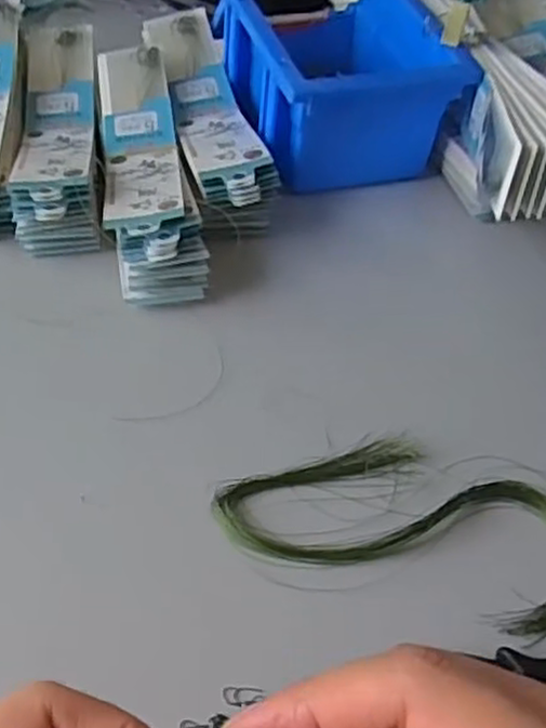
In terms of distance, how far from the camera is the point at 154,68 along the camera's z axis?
55.8 centimetres

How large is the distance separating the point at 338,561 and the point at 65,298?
0.226 meters

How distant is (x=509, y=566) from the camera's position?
1.172ft

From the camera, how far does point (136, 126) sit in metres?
0.530

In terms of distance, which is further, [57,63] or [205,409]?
[57,63]

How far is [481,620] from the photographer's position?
336 millimetres

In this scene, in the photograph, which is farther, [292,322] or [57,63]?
[57,63]

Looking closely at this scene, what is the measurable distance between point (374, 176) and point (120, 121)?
17.4 centimetres

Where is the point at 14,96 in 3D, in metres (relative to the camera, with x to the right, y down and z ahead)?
(-0.174, -0.176, 0.532)

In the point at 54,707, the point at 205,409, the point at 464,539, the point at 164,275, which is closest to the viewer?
the point at 54,707

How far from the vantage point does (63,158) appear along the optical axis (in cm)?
48.6

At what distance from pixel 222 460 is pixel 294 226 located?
0.192m

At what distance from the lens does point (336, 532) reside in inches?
14.20

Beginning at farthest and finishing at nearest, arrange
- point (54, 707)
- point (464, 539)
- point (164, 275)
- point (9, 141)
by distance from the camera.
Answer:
point (9, 141) → point (164, 275) → point (464, 539) → point (54, 707)

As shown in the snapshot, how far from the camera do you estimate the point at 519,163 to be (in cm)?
45.8

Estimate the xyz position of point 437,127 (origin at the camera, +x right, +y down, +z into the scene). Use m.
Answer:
(0.107, -0.153, 0.553)

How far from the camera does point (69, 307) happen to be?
1.469ft

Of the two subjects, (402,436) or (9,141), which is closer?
(402,436)

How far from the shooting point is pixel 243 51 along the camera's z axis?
554 millimetres

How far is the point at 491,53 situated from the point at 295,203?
144 millimetres

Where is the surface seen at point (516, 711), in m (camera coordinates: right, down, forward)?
(0.047, 0.067, 0.145)

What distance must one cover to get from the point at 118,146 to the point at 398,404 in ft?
0.836

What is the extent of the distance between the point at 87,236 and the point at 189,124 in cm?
12.3
